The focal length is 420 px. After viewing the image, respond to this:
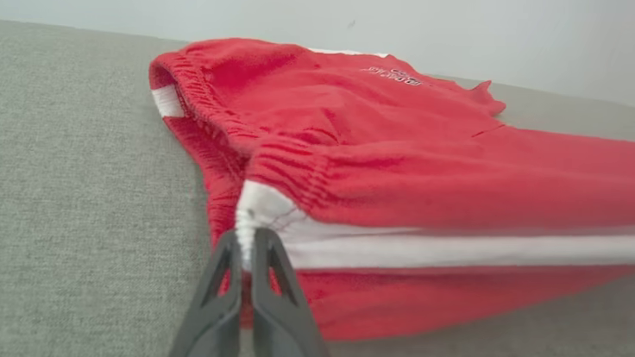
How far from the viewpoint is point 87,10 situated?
1.677 ft

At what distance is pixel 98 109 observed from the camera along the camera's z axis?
240 mm

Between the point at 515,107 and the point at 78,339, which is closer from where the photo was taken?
the point at 78,339

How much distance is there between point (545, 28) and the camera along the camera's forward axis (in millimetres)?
716

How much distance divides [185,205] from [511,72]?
685 mm

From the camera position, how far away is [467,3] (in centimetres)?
66.0

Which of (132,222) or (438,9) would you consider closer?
(132,222)

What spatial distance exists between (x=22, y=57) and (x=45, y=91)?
2.37 inches

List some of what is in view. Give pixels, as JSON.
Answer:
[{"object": "bunched waistband", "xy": [284, 162]}]

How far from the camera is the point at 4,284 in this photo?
0.136 metres

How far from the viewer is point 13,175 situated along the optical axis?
178mm

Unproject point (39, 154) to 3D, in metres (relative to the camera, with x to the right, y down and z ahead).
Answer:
(-0.141, -0.014, 0.194)

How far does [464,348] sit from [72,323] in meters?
0.161

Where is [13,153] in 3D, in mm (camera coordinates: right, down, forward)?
(-153, -15, 190)

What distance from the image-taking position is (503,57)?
0.725 metres

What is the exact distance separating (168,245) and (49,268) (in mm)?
49

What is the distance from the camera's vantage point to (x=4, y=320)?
0.126 metres

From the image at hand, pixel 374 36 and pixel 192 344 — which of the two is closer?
pixel 192 344
